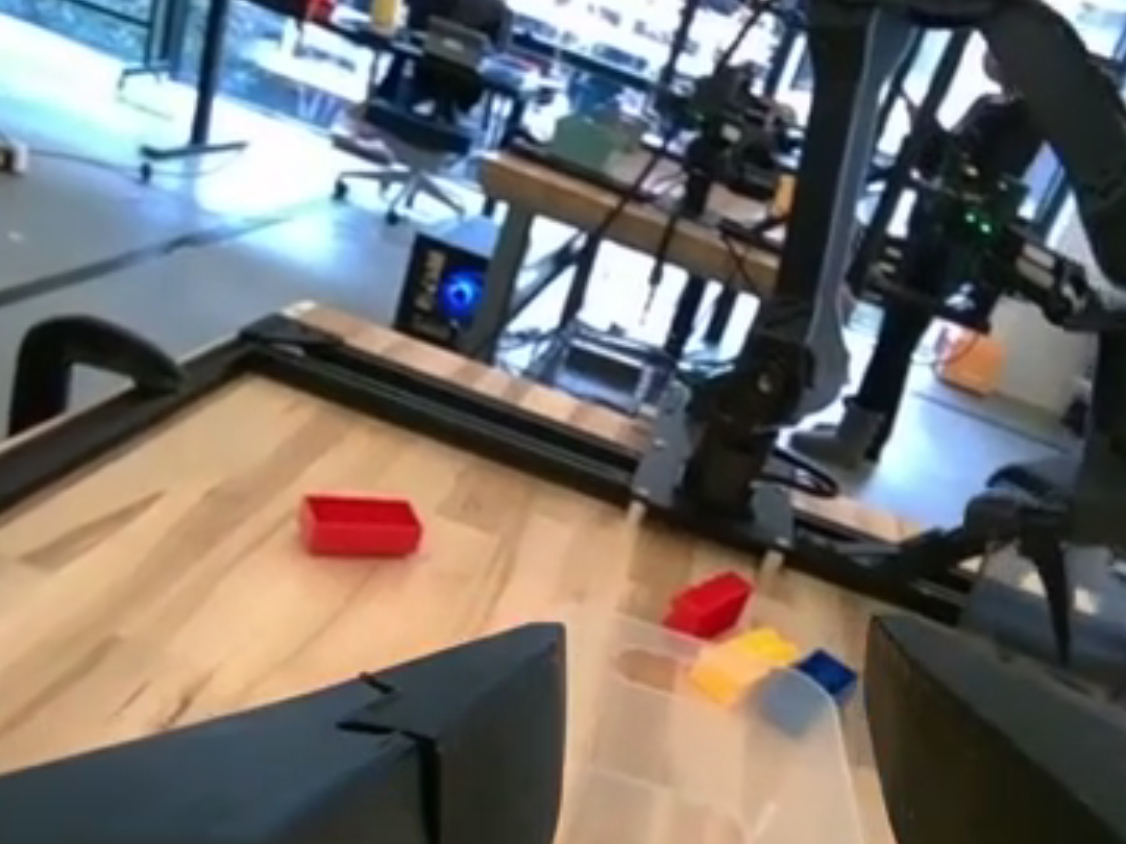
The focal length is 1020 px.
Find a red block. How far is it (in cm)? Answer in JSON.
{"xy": [351, 526], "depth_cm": 58.3}
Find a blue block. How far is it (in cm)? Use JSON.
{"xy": [824, 667], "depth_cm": 60.6}
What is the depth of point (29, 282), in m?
2.75
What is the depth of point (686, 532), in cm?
76.6
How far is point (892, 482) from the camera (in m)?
3.23
